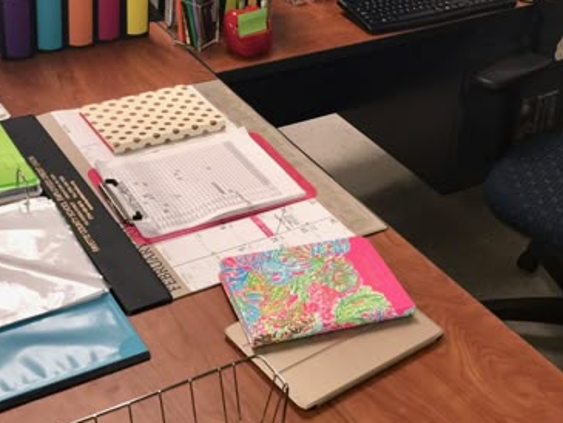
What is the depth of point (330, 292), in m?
1.271
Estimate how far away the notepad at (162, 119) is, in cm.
165.8
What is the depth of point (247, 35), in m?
1.947
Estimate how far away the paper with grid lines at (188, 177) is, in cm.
150.2
